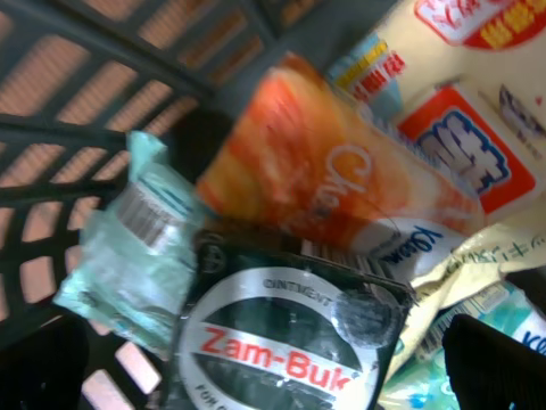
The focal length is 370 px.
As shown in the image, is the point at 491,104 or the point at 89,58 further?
the point at 491,104

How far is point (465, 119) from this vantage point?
0.394 feet

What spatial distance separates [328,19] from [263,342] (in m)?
0.121

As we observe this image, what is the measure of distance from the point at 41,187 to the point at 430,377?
0.553ft

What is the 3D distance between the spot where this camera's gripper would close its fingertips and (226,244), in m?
0.026

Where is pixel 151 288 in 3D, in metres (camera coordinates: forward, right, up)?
(0.136, -0.045, -0.031)

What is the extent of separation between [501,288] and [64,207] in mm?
178

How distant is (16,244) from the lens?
0.141m

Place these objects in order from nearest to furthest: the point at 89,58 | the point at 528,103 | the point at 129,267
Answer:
1. the point at 89,58
2. the point at 528,103
3. the point at 129,267

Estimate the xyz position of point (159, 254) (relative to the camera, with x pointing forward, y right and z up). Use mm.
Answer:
(134, -42, -18)

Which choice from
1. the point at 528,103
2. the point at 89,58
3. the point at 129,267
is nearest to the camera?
the point at 89,58

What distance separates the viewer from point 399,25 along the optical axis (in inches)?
5.03

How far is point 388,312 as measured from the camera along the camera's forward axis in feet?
0.327

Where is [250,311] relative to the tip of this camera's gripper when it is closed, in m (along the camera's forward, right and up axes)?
(0.008, -0.002, 0.004)

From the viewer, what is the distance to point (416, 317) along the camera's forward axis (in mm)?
142

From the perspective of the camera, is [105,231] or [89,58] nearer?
[89,58]

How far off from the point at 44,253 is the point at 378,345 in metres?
0.137

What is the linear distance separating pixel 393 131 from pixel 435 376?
107 mm

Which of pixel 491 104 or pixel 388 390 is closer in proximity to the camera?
pixel 491 104

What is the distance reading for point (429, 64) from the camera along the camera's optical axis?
0.123 meters

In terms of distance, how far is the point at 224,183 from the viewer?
112 mm

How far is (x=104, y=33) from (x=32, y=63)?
17 millimetres

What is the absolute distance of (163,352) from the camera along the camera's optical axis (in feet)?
0.457

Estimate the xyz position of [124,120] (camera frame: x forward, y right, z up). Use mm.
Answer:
(127, -52, 29)

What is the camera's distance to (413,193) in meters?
0.104

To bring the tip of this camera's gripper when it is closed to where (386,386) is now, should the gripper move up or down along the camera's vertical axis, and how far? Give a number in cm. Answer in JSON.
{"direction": "down", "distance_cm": 4.3}

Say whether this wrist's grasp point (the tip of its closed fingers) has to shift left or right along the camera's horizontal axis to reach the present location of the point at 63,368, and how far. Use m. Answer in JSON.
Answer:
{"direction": "left", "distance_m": 0.046}
